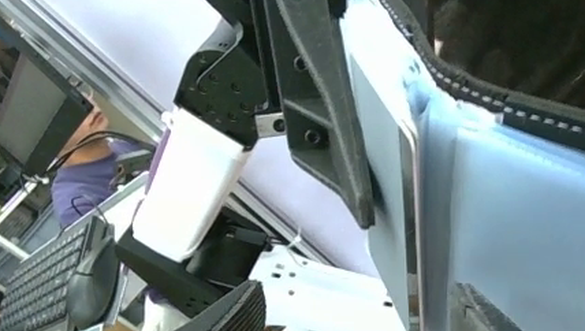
**distance camera point (55, 286)
(in centimeters) Answer in JSON.**
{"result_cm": 71}

**How far is point (155, 85) from point (122, 196) in centimeters? Answer in JSON.**
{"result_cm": 15}

**Please compare point (388, 263) and the cards seen at (572, 235) and say which is nearer to the camera. Answer in JSON.**
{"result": "cards seen at (572, 235)"}

**Give an estimate of the distance between point (388, 263) and the cards seen at (572, 235). (in centimeters) Answer in JSON.**
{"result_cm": 7}

**Range to point (455, 316) in centimeters? Answer in JSON.**
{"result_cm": 13}

